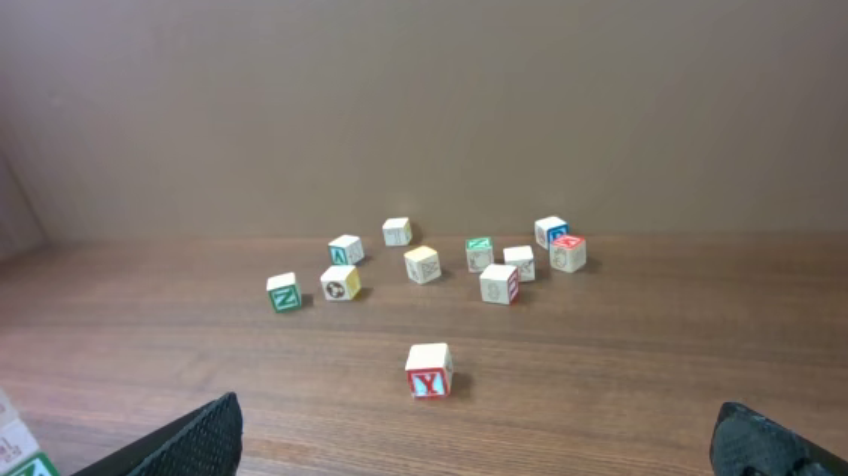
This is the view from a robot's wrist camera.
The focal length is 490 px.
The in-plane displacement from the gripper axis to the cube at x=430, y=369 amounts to 3.8 cm to the left and 17.1 cm down.
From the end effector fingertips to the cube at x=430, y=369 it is 29.0 cm.
